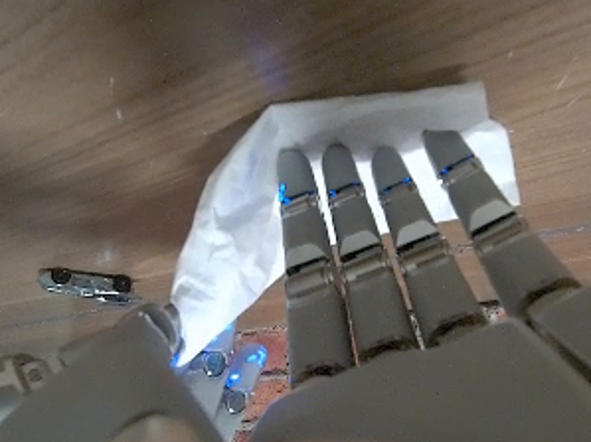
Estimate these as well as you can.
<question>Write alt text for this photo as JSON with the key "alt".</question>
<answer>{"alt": "Grey robotic fingers resting on a crumpled white tissue on a wooden surface, with a small toy car nearby"}</answer>
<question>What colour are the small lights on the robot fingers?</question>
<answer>Blue</answer>
<question>Of the white tissue @ x=248, y=210 and the spot at x=508, y=417, which sits deeper in the scene?</question>
<answer>white tissue @ x=248, y=210</answer>
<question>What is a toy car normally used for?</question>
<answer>It is normally used for play, such as rolling it along a surface.</answer>
